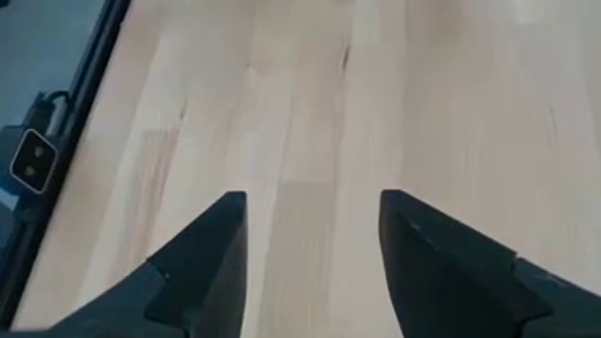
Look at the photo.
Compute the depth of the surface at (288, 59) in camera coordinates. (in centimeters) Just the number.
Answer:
47.2
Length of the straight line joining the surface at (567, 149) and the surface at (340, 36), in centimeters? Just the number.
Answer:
20.8
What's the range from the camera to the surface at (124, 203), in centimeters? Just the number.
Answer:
42.6
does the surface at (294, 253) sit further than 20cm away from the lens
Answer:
Yes
